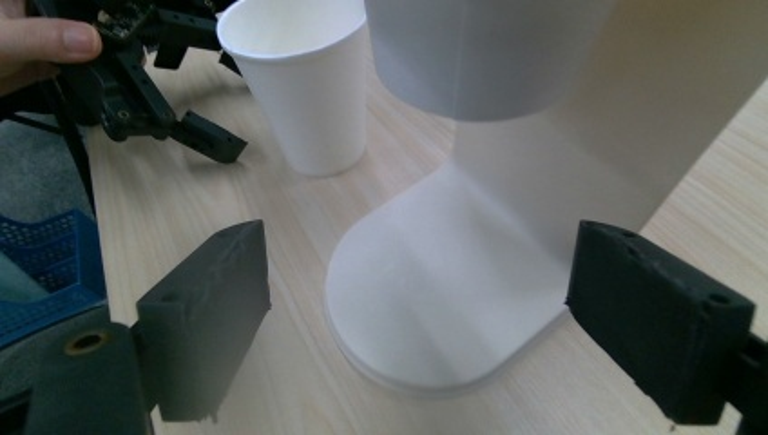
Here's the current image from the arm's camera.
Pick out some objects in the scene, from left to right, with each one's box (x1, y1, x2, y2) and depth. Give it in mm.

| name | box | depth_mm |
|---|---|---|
| blue plastic basket | [0, 210, 105, 348] | 1059 |
| white paper cup | [217, 0, 366, 176] | 181 |
| white coffee machine | [326, 0, 768, 395] | 153 |

